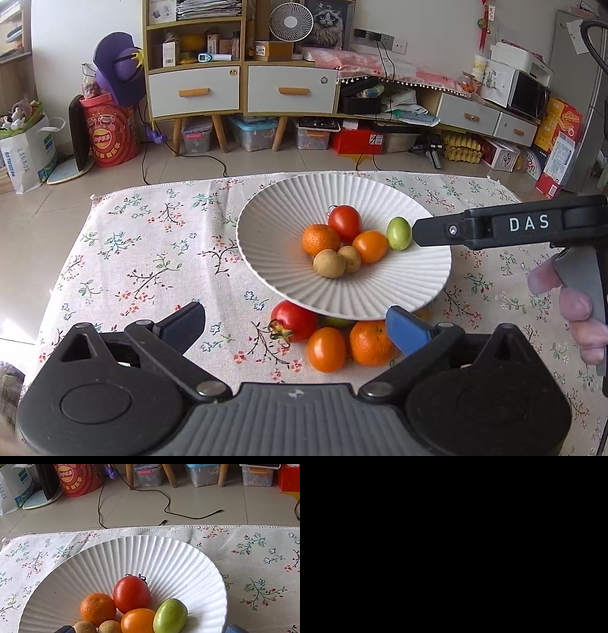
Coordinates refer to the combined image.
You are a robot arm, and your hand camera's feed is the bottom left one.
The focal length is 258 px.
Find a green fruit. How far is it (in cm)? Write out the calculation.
Location: (170, 617)
Endpoints: (157, 610), (183, 627)
Apparent size = √((183 - 157)² + (627 - 610)²) = 31 px
Real size ≈ 2.7 cm
Distance from the camera = focal length × real size / apparent size = 258 × 2.7 / 31 = 22.5 cm
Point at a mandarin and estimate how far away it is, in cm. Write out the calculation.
Location: (97, 609)
Endpoints: (81, 617), (113, 601)
Apparent size = √((113 - 81)² + (617 - 601)²) = 36 px
Real size ≈ 3.7 cm
Distance from the camera = focal length × real size / apparent size = 258 × 3.7 / 36 = 26.5 cm
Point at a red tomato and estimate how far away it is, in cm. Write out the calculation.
Location: (132, 593)
Endpoints: (112, 597), (149, 587)
Apparent size = √((149 - 112)² + (597 - 587)²) = 38 px
Real size ≈ 3.8 cm
Distance from the camera = focal length × real size / apparent size = 258 × 3.8 / 38 = 25.8 cm
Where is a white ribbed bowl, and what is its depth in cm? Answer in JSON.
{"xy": [118, 548], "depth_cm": 31.2}
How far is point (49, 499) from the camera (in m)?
1.312
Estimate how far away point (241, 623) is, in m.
0.244
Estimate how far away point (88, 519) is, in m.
1.126
